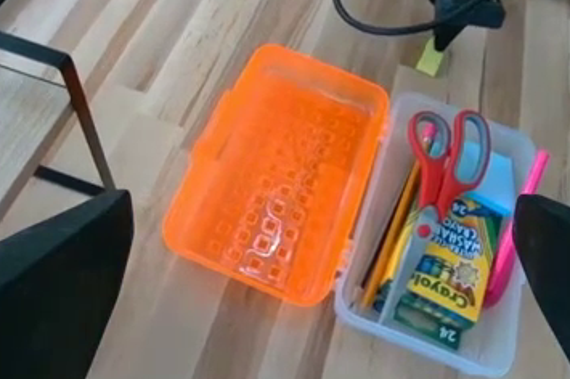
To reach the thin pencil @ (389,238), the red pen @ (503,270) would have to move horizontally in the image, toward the left.
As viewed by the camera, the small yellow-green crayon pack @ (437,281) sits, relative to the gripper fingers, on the right.
